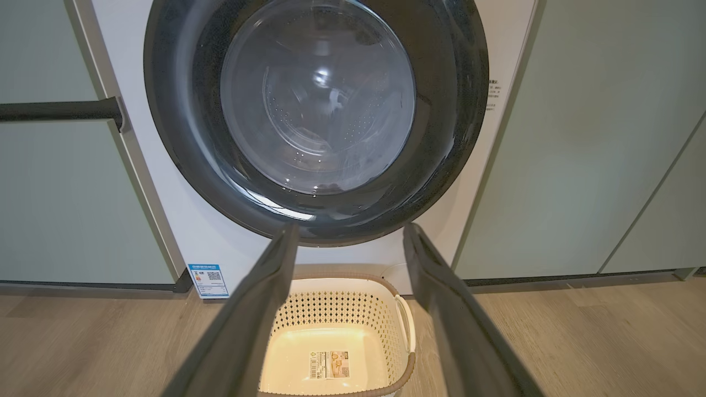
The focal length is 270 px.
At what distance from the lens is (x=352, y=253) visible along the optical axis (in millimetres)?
579

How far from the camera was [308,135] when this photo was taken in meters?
0.450

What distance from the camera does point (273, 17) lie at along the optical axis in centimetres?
35.1

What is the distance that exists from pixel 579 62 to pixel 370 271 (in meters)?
0.528

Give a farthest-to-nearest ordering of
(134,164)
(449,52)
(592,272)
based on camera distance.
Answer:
(592,272) > (134,164) > (449,52)

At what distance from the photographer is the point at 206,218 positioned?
50.9cm

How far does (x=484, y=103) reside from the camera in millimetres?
371

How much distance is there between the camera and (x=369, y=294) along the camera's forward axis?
0.572 meters

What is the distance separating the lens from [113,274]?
58.4 centimetres

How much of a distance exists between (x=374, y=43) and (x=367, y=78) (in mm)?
47

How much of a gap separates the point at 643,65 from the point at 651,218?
39.8 centimetres

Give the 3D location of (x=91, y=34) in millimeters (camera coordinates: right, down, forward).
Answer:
(-348, -213, 334)

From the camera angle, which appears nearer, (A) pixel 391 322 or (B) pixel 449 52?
(B) pixel 449 52

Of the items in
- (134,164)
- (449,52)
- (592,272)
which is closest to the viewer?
(449,52)

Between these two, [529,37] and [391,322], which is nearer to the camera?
[529,37]

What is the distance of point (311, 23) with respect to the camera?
1.175 ft

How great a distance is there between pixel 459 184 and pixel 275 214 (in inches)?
13.35

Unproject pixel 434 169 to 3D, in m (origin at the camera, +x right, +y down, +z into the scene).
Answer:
(0.132, -0.039, 0.432)

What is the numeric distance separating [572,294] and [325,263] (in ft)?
2.270

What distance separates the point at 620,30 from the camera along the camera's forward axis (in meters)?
0.357

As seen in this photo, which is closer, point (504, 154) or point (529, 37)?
point (529, 37)

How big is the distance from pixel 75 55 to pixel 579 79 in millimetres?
734

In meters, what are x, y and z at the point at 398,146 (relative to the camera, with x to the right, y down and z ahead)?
(0.075, -0.074, 0.435)
